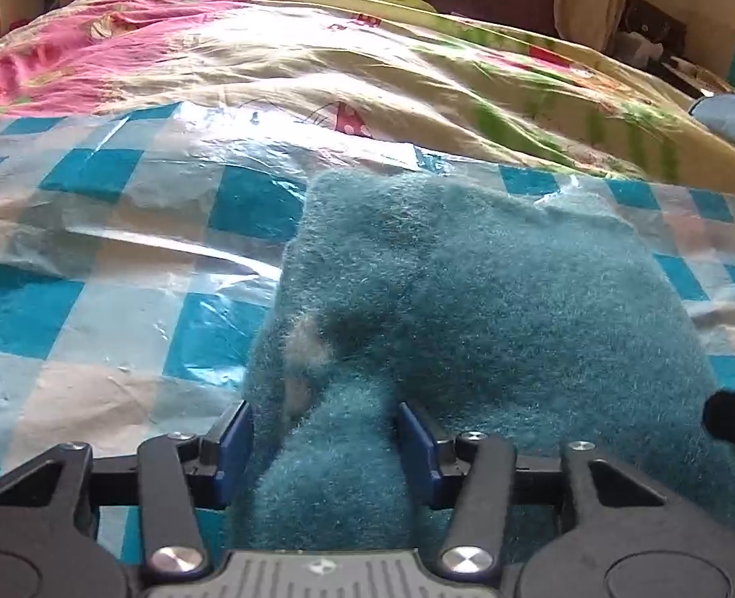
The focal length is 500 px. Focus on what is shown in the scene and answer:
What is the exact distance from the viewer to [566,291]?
0.637 ft

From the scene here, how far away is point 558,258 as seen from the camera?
8.35 inches

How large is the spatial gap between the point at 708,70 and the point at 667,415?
2.139 metres

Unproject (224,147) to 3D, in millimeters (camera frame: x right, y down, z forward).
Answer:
(-100, -108, 330)

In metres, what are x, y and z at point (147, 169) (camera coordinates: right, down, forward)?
(-0.140, -0.084, 0.290)

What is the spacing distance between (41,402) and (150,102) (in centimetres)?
30.9

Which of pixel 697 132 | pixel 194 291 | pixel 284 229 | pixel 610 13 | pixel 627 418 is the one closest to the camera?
pixel 627 418

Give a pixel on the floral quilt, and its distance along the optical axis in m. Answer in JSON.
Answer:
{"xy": [317, 57], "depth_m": 0.520}

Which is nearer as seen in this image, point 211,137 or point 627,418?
point 627,418

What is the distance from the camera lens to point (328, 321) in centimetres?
17.1

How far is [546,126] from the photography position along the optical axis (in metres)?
0.548

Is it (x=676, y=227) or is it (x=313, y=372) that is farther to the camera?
(x=676, y=227)

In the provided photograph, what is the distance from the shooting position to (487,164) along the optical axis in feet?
1.412

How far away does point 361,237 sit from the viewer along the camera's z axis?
19.9 cm

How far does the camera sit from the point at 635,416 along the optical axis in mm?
154

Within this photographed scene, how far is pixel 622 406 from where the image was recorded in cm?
15.6

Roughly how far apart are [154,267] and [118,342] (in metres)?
0.056

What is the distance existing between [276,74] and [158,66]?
148 mm
